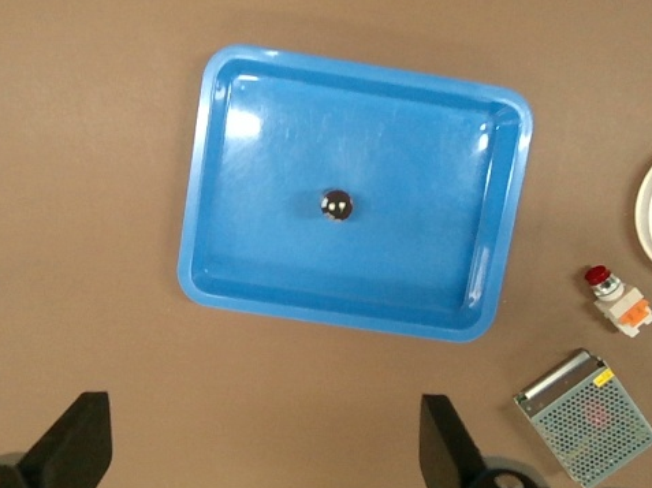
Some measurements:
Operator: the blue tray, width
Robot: 33.4 centimetres
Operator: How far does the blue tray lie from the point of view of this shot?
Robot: 55.6 centimetres
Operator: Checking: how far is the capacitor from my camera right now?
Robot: 51.5 centimetres
